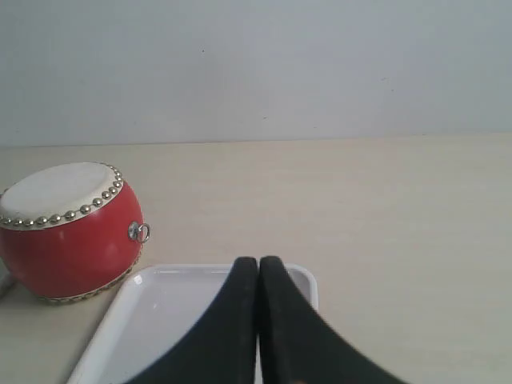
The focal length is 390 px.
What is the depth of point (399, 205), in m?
0.472
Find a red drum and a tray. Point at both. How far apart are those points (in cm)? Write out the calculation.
Red drum: at (69, 232), depth ~ 34.9 cm
Tray: at (137, 319), depth ~ 36.1 cm
Offset in the image plane ~ 9.9 cm
Depth offset = 36.1 - 34.9 = 1.2 cm
Straight-line distance = sqrt(offset in the image plane**2 + depth offset**2) = sqrt(9.9**2 + 1.2**2) = 10.0 cm
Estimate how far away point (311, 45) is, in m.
0.583
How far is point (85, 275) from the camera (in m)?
0.372
